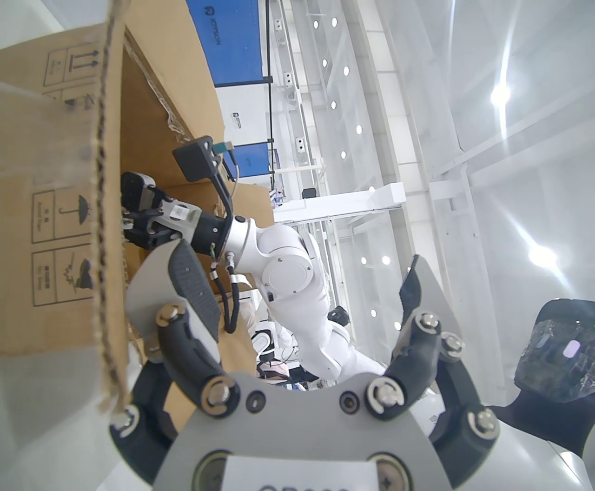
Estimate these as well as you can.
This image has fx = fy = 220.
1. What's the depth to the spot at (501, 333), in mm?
Around 4215 mm.
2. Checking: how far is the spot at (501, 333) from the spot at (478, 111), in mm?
Around 4328 mm, point to point.
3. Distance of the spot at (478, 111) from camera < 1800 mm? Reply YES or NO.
NO
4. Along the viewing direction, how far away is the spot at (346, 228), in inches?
Somewhere near 285.8 in.
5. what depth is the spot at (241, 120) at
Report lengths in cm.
It's about 327.6 cm away.
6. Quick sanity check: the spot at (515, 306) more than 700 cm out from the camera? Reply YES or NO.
NO
